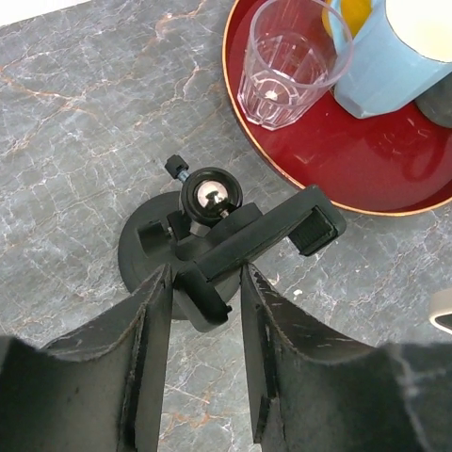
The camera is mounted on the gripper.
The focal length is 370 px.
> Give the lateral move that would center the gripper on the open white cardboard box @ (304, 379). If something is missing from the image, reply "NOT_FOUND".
NOT_FOUND
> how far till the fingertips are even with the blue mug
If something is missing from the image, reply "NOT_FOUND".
19.5 cm
